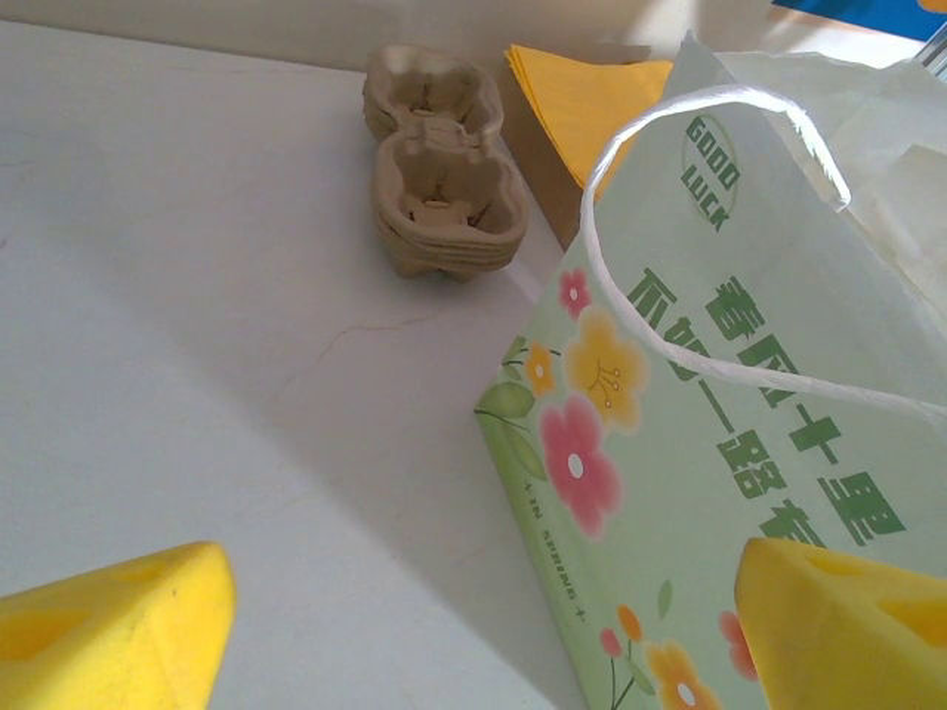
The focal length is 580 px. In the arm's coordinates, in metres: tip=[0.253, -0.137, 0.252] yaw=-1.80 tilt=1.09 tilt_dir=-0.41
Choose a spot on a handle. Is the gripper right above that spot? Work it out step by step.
Handle: at (718, 95)
Spot straight below the gripper: (327, 697)
Offset right in the picture ≈ 0.065 m
Offset up in the picture ≈ 0.131 m
Picture right, in the arm's axes = (cos(yaw), sin(yaw)) = (cos(-1.80), sin(-1.80)) = (-0.227, -0.974)
Picture up, in the arm's axes = (-sin(yaw), cos(yaw)) = (0.974, -0.227)
Move = offset right × picture right + offset up × picture up = 0.065 × (-0.227, -0.974) + 0.131 × (0.974, -0.227) = (0.113, -0.093) m
New position = tip + move = (0.253, -0.137) + (0.113, -0.093) = (0.366, -0.230) m
Distance to move = √(0.113² + (-0.093)²) = 0.146 m
Lined up (within 0.02 m)? 0.146 ≥ 0.02, so no
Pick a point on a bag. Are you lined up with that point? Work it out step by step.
Bag: at (659, 429)
Spot straight below the gripper: (327, 697)
Offset right in the picture ≈ 0.099 m
Offset up in the picture ≈ 0.081 m
Picture right, in the arm's axes = (cos(yaw), sin(yaw)) = (cos(-1.80), sin(-1.80)) = (-0.227, -0.974)
Picture up, in the arm's axes = (-sin(yaw), cos(yaw)) = (0.974, -0.227)
Move = offset right × picture right + offset up × picture up = 0.099 × (-0.227, -0.974) + 0.081 × (0.974, -0.227) = (0.056, -0.115) m
New position = tip + move = (0.253, -0.137) + (0.056, -0.115) = (0.309, -0.252) m
Distance to move = √(0.056² + (-0.115)²) = 0.128 m
Lined up (within 0.02 m)? 0.128 ≥ 0.02, so no
